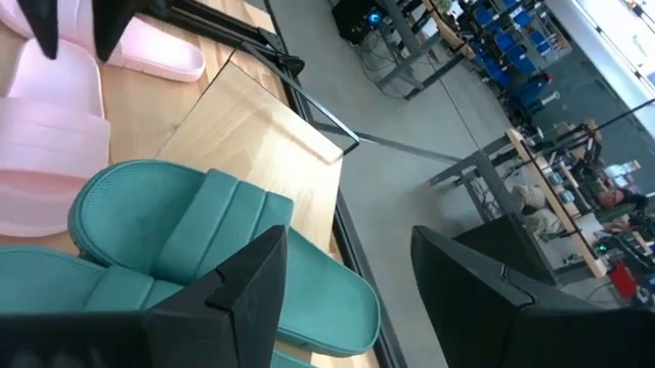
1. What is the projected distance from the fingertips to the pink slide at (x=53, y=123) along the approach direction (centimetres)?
Approximately 23.2 centimetres
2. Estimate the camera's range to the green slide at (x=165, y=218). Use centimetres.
Approximately 22.5 centimetres
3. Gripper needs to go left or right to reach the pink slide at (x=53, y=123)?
Left
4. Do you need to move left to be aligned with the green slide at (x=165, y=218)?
Yes
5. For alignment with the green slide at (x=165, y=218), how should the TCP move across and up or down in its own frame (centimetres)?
11.9 centimetres left, 4.7 centimetres down
